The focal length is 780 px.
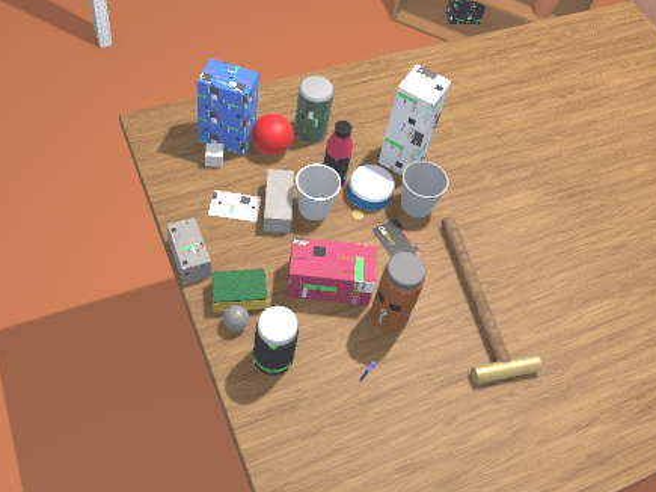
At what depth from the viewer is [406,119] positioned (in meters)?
1.358

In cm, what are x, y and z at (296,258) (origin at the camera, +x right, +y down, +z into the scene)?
(-5.1, 2.0, 125.8)

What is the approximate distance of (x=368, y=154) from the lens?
149.1 centimetres

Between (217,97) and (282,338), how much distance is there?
45.9cm

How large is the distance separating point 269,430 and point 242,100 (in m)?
0.545

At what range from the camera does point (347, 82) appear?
1.591 meters

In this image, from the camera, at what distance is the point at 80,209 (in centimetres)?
222.4

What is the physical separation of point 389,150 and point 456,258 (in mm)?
238

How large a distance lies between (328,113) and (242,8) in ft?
4.906

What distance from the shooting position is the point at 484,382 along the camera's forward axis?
1.263 meters

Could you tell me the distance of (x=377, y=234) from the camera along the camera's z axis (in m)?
1.392

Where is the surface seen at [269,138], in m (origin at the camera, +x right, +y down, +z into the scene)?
(-0.107, -0.196, 1.407)

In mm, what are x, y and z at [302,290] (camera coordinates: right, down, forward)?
(-42, 71, 1282)

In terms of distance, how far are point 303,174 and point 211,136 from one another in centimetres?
20.2

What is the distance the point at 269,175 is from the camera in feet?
4.543

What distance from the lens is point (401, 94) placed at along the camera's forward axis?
4.327 ft

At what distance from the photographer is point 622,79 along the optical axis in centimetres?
169.4

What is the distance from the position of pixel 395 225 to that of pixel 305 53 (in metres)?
1.429
